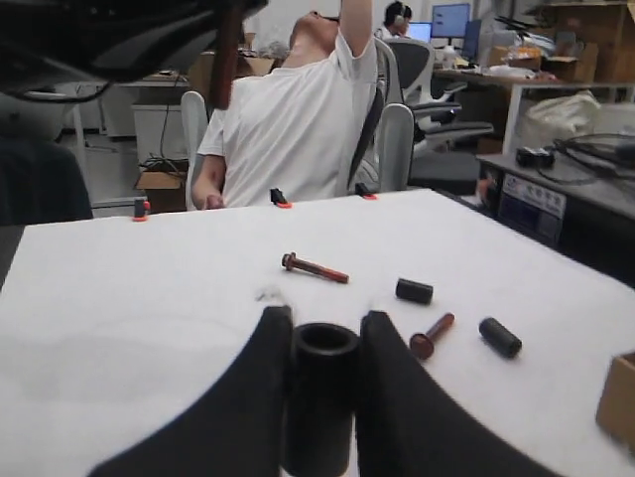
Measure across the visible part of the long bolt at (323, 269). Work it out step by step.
Real size ≈ 7.2 cm
Edge pixels: (282, 259), (347, 275)
Size in the image = √((347 − 282)² + (275 − 259)²) = 67 px
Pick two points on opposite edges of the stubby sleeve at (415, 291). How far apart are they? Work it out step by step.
Real size ≈ 3.4 cm
Edge pixels: (396, 287), (432, 296)
Size in the image = √((432 − 396)² + (296 − 287)²) = 37 px
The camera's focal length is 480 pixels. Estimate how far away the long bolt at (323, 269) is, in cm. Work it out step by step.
Distance = focal length × real size / size in the image = 480 × 7.2 / 67 = 51.6 cm
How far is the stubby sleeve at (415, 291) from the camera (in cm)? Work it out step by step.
Distance = focal length × real size / size in the image = 480 × 3.4 / 37 = 44.1 cm
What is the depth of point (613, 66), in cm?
302.8
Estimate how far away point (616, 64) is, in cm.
302.7
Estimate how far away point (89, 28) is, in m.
0.202
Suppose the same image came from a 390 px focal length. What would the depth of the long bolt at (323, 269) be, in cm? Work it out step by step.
Distance = focal length × real size / size in the image = 390 × 7.2 / 67 = 41.9 cm
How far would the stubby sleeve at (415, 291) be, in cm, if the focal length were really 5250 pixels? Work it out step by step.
Distance = focal length × real size / size in the image = 5250 × 3.4 / 37 = 482.4 cm
